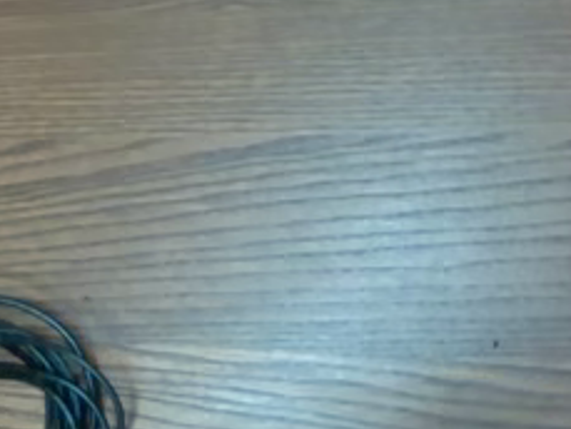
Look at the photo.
The real-world distance between pixel (71, 310) and pixel (278, 86) is approximately 176 mm.
The distance from the camera to pixel (73, 290) is 461 mm.
From where the picture was taken, pixel (278, 86) is about 467 mm away.
Measured from the camera, pixel (307, 61) is 467 mm away.
In camera coordinates, pixel (268, 315) has a depth of 445 mm.
The vector from pixel (73, 290) to pixel (307, 61) has a length of 189 mm.
Measured in 3D, the distance from pixel (477, 375) to pixel (268, 315) is 111 mm.
